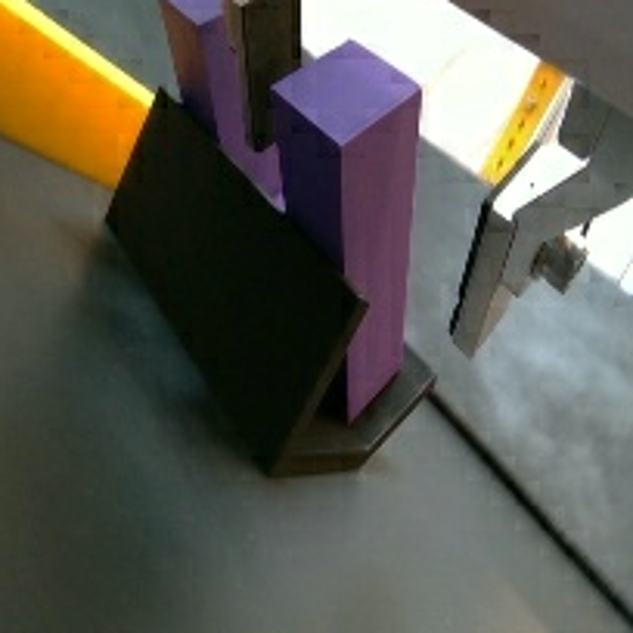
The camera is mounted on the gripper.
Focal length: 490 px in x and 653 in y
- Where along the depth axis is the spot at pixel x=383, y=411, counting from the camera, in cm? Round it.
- 20 cm
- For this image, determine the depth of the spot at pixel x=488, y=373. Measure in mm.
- 366 mm
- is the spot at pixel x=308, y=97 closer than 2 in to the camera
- No
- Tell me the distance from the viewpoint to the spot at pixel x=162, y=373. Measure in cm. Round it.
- 15 cm
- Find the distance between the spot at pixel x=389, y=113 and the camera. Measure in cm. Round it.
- 13 cm
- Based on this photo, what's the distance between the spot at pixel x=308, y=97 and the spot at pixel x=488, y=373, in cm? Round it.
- 28 cm
